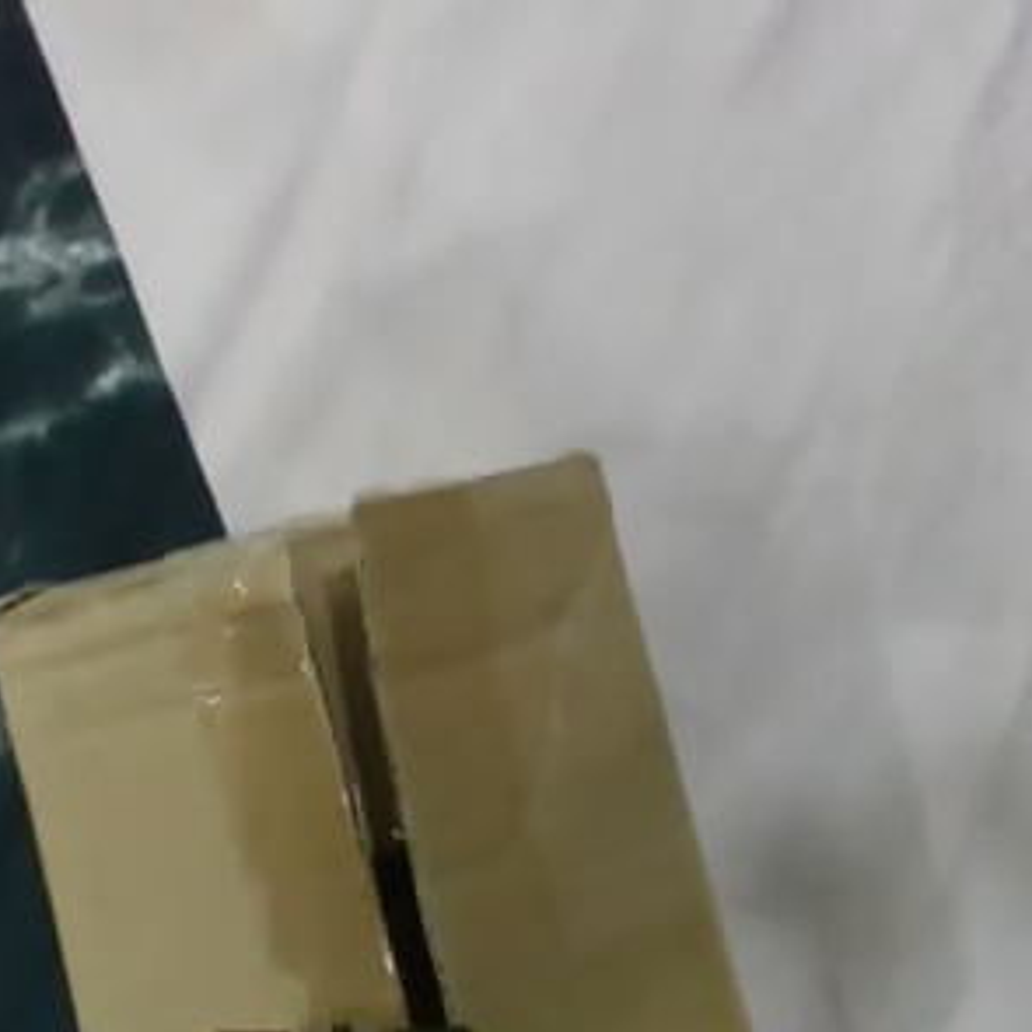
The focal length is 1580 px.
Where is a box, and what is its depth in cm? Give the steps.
Location: (481, 907)
Opposite edges: (60, 932), (680, 785)
Span in pixels = sqrt((680 - 60)**2 + (932 - 785)**2) = 637 px
True span ~ 10.6 cm
Depth = focal length * true span / span in pixels = 1580 * 10.6 / 637 = 26.3 cm
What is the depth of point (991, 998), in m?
0.401
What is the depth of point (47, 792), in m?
0.268
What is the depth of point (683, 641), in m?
0.406
